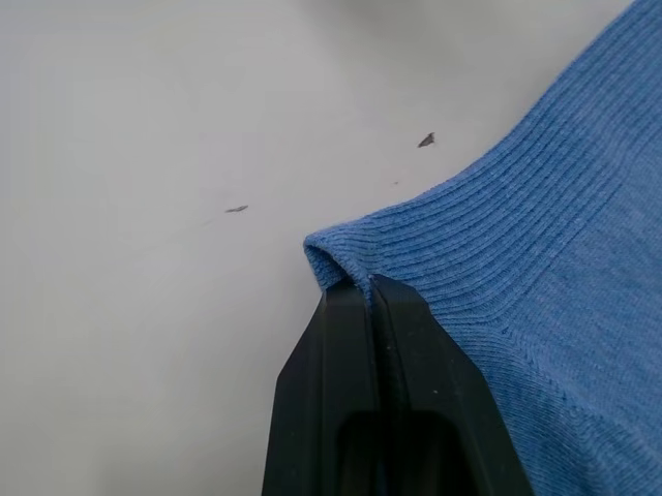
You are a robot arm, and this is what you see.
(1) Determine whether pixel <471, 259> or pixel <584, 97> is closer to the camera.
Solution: pixel <471, 259>
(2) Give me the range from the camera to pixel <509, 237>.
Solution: 102 mm
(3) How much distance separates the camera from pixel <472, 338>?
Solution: 94 mm
